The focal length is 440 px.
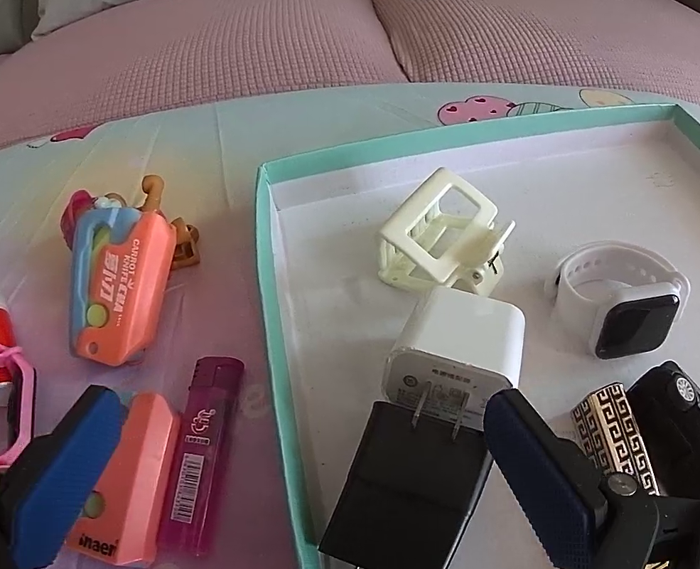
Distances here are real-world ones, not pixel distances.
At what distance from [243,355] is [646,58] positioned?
509 millimetres

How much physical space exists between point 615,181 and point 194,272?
0.245 meters

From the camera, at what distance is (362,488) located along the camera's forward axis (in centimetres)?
11.8

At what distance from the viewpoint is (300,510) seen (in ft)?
0.392

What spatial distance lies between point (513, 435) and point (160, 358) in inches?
5.86

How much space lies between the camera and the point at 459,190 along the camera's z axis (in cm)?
18.6

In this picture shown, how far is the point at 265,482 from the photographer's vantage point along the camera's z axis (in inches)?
5.77

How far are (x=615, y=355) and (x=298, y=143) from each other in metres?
0.216

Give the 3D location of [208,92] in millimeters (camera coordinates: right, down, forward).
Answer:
(-127, -177, 360)

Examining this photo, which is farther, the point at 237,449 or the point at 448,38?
the point at 448,38

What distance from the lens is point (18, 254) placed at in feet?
0.720

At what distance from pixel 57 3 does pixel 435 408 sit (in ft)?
2.838

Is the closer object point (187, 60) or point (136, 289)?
point (136, 289)

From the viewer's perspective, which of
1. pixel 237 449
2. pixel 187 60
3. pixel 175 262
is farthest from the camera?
pixel 187 60

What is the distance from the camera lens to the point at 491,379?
12.4cm

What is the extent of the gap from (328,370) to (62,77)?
1.656ft

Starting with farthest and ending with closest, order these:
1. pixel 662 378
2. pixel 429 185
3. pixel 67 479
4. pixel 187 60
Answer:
pixel 187 60, pixel 429 185, pixel 662 378, pixel 67 479

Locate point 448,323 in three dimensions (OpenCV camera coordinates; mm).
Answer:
(32, 13, 139)

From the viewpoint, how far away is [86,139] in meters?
0.297

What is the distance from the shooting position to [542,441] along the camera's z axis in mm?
86

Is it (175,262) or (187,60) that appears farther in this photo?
(187,60)

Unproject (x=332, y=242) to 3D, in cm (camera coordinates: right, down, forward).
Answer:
(-0.8, -2.0, 20.9)

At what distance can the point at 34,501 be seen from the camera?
2.31 inches
